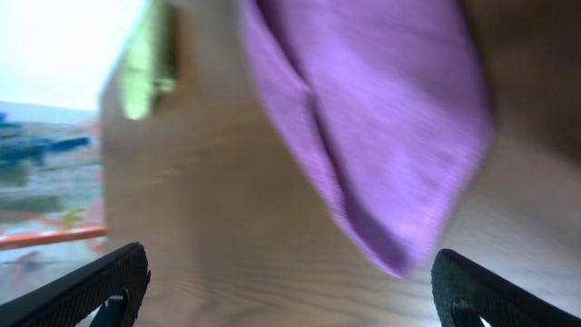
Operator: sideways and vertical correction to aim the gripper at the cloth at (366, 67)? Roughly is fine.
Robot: It needs 0.05 meters to the right and 0.05 meters up.
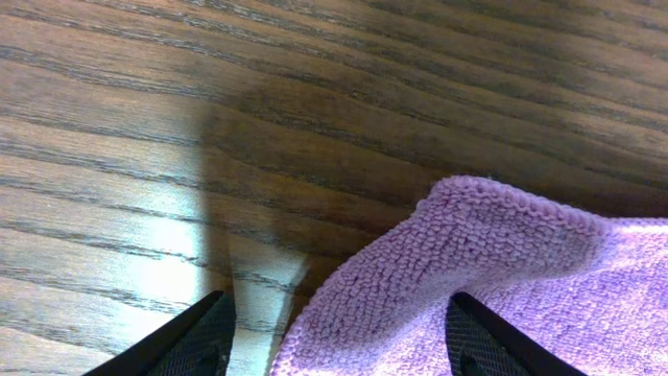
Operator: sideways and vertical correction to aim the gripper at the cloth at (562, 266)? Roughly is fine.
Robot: It needs 0.06 meters to the right and 0.01 meters up.
